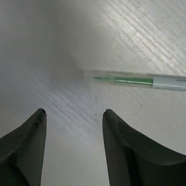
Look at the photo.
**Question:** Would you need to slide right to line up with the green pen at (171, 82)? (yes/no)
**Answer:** yes

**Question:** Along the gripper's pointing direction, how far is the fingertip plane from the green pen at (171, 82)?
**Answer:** about 3.7 centimeters

